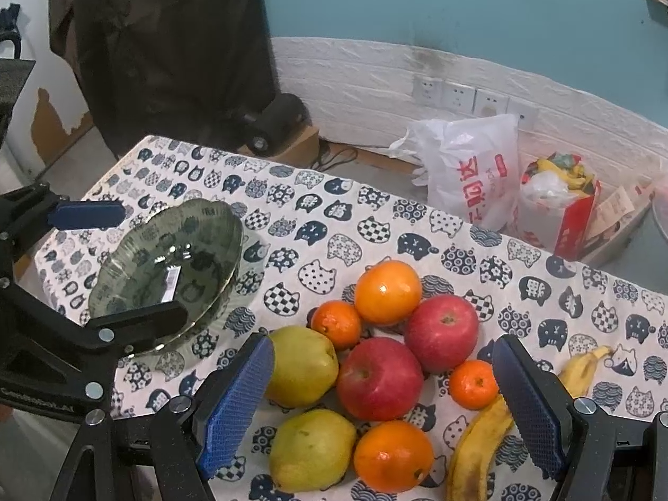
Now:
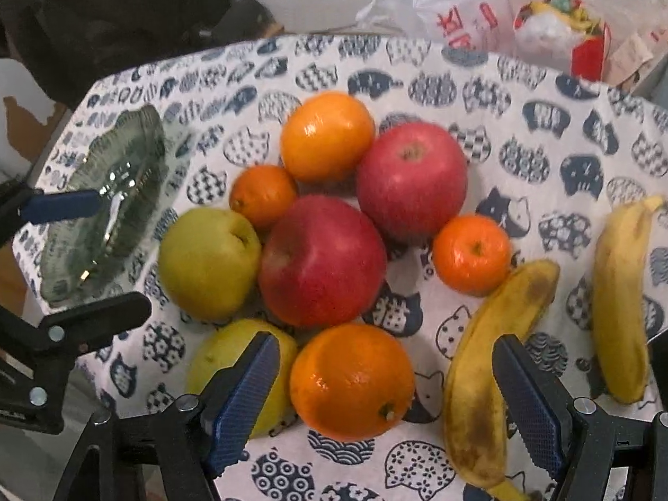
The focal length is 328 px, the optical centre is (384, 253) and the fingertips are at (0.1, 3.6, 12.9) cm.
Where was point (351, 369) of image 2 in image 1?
[401, 447]
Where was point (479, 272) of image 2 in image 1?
[479, 396]
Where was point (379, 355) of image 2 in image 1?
[416, 440]
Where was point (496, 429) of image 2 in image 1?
[481, 490]
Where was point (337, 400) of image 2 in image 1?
[391, 465]
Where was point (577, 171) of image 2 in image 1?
[549, 331]
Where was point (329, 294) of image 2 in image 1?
[391, 402]
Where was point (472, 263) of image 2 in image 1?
[476, 391]
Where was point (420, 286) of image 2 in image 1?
[436, 400]
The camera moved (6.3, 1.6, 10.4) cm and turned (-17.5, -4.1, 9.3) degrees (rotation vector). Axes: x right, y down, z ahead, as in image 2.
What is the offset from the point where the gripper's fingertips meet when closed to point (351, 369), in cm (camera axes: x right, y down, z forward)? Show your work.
Same point in image 1: (401, 447)
Lens distortion: too large to triangulate
Depth by eye ≈ 14.4 cm
Right of the camera ≈ -1.5 cm
Down from the camera ≈ 5.4 cm
Offset = (right, down, depth) − fingertips = (-1.5, 5.4, 14.4) − (0.1, 3.6, 12.9) = (-1.6, 1.8, 1.5) cm
Would closing now pinch that exact spot? no
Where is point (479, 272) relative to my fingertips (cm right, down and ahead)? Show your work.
Same point in image 1: (479, 396)
Lens distortion: too large to triangulate
Depth by eye ≈ 17.1 cm
Right of the camera = (x − centre x) × depth / focal length = (479 − 384) × 17.1 / 328 = 5.0 cm
Down from the camera = (y − centre y) × depth / focal length = (272 − 253) × 17.1 / 328 = 1.0 cm
Offset = (right, down, depth) − fingertips = (5.0, 1.0, 17.1) − (0.1, 3.6, 12.9) = (4.9, -2.6, 4.2) cm
Would closing now pinch that exact spot? no
